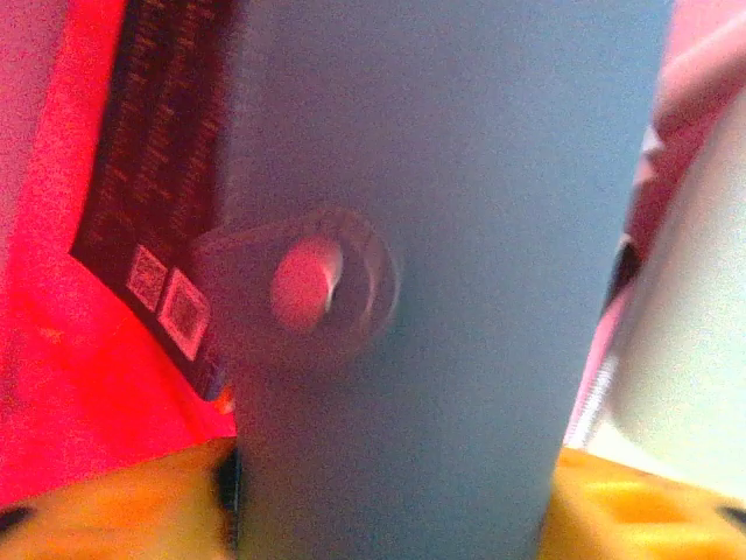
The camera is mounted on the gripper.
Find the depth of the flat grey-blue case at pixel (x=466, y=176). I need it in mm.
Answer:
Roughly 56 mm.
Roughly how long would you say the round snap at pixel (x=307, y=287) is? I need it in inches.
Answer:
About 0.5 in.
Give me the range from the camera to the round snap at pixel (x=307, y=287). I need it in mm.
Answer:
Close to 60 mm.
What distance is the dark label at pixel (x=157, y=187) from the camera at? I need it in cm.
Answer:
It's 20.8 cm away.
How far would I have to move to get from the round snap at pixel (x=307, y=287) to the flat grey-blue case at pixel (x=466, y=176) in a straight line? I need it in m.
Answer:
Estimated: 0.025 m.
